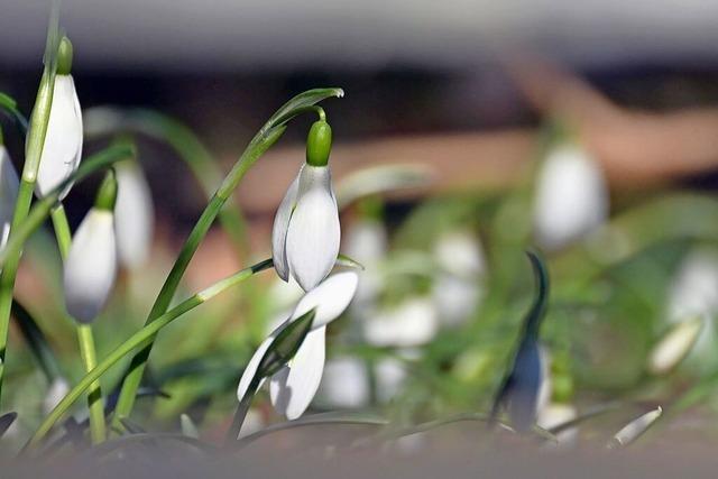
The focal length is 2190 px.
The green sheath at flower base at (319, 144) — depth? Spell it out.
thirty centimetres
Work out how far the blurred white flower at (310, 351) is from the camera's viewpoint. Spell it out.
thirty-one centimetres
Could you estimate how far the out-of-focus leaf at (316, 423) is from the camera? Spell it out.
thirty-one centimetres
